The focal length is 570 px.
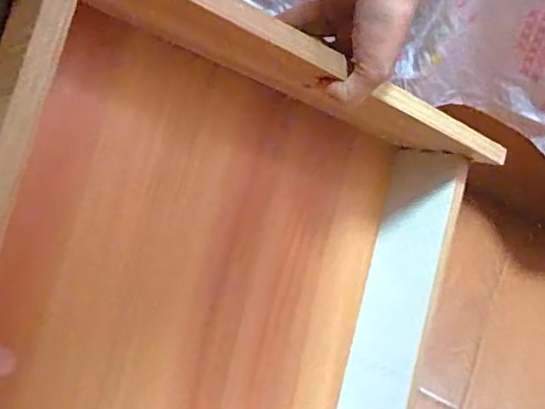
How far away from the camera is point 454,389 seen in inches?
26.25

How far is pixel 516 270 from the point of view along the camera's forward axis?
29.63 inches

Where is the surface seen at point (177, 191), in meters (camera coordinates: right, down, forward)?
(-0.068, -0.012, 0.421)

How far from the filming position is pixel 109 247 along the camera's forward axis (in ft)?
1.285

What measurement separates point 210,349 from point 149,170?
151 mm

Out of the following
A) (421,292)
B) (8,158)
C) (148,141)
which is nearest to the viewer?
(8,158)

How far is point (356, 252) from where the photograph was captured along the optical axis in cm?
53.2

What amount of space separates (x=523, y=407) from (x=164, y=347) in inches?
17.45

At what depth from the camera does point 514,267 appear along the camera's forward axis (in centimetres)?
75.3

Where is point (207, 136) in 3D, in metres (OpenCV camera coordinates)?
(-0.047, -0.052, 0.424)

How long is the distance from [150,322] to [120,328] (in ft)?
0.078

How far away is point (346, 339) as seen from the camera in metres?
0.538

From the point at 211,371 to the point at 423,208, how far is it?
22.5cm

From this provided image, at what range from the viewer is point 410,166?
1.760 feet

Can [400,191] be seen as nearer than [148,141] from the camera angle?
No

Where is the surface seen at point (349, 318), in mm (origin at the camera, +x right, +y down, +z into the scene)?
(72, 102, 538)

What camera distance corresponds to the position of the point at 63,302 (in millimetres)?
368

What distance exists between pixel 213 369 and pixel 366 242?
6.94 inches

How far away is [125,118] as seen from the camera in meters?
0.377

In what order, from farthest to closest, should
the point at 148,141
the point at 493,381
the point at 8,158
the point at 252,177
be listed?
1. the point at 493,381
2. the point at 252,177
3. the point at 148,141
4. the point at 8,158

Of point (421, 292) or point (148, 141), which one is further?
point (421, 292)

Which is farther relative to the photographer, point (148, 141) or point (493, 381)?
point (493, 381)

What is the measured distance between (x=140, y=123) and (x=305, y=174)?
0.505 feet
